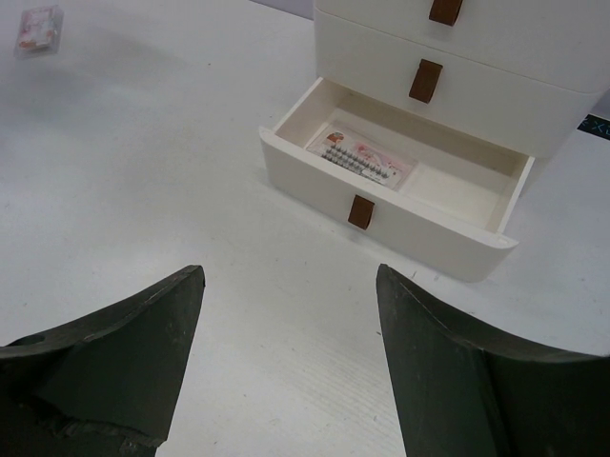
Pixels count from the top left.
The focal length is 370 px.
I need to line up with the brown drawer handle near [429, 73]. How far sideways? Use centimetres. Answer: Right: 11.7 centimetres.
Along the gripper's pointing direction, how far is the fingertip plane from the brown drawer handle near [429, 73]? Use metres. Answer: About 0.246 metres.
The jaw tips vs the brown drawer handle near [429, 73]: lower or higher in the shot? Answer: Lower.
